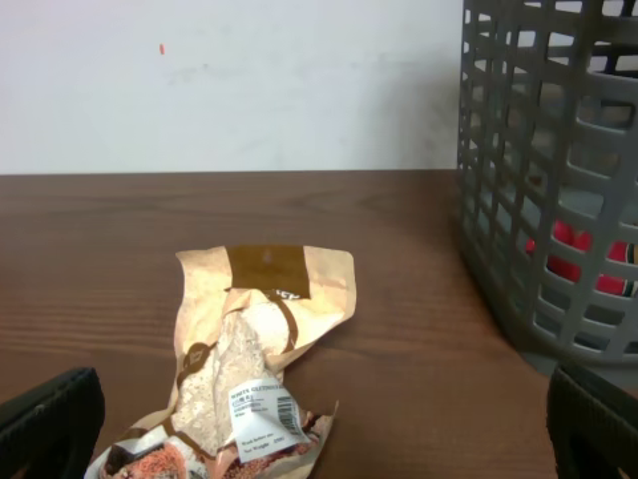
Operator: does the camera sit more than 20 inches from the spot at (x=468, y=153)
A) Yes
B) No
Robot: B
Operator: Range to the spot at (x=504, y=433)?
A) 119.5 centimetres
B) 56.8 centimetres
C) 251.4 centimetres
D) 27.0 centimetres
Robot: D
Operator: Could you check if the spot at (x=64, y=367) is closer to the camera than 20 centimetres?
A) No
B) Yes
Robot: A
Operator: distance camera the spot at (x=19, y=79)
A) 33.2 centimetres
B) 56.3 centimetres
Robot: B
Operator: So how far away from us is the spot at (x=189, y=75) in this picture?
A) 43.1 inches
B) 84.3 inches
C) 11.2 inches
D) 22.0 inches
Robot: D
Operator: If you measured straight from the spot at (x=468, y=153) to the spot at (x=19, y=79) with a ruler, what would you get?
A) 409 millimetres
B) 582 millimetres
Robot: B
